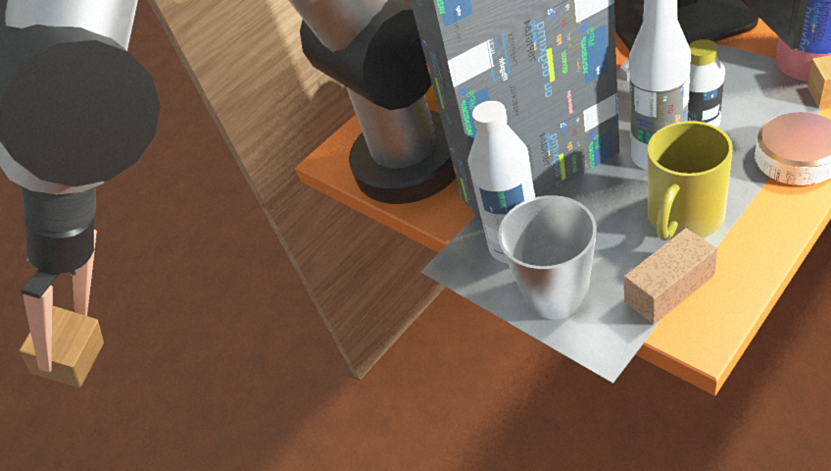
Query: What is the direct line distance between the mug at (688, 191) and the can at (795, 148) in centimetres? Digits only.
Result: 15.0
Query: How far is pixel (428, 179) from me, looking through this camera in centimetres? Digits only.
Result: 88.1
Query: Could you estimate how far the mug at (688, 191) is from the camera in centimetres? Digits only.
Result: 72.4
